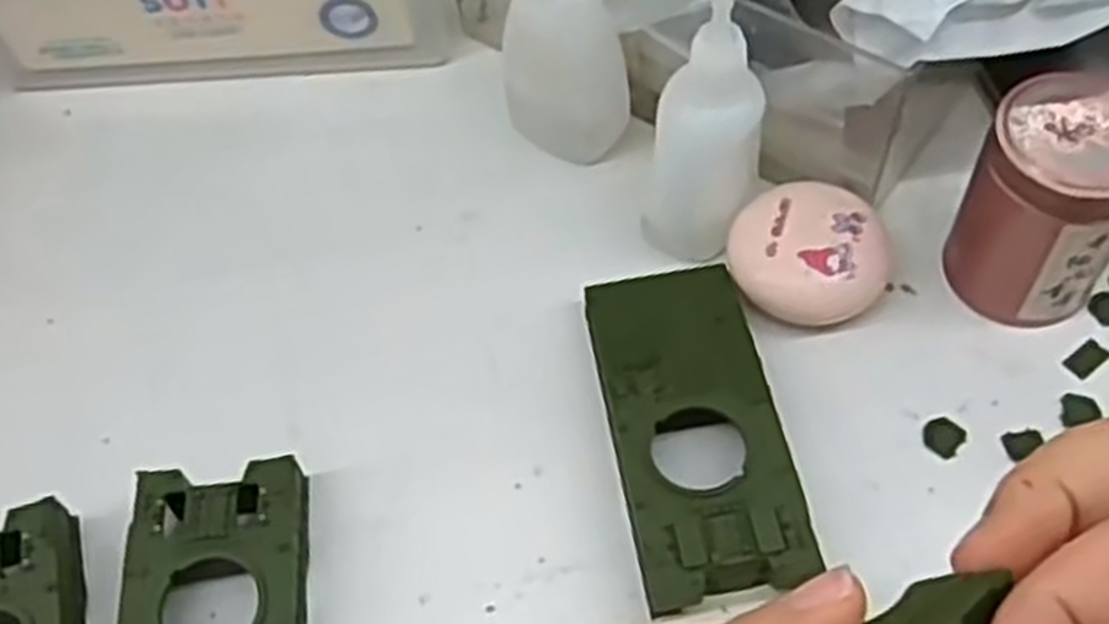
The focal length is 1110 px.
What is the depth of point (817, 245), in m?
0.330
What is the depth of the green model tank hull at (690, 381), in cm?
31.8
